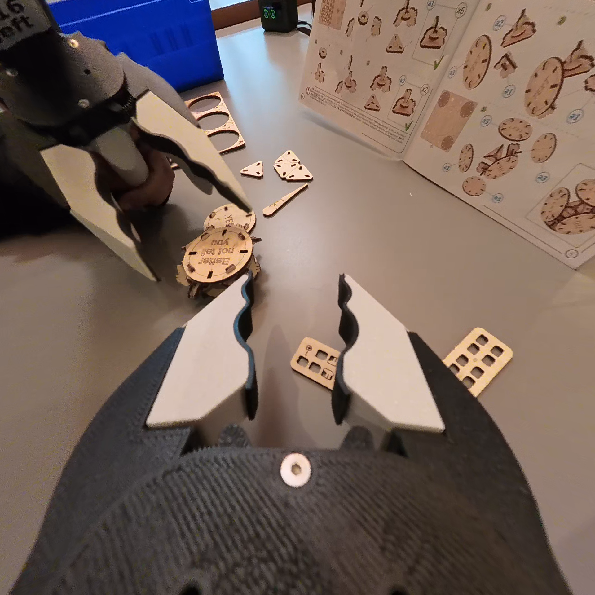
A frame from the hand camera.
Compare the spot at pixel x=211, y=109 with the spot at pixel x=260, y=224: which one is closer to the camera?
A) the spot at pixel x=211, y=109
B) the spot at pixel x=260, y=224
B) the spot at pixel x=260, y=224
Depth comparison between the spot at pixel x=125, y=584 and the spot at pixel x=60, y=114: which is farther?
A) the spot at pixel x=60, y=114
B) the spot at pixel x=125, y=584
A) the spot at pixel x=60, y=114
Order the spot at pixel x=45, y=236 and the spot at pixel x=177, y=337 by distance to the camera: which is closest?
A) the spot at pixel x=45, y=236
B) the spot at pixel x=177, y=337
B) the spot at pixel x=177, y=337
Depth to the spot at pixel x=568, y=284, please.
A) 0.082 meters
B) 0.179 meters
B) 0.179 meters
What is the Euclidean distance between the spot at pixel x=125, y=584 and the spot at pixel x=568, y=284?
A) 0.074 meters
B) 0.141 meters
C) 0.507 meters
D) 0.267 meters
D) 0.267 meters
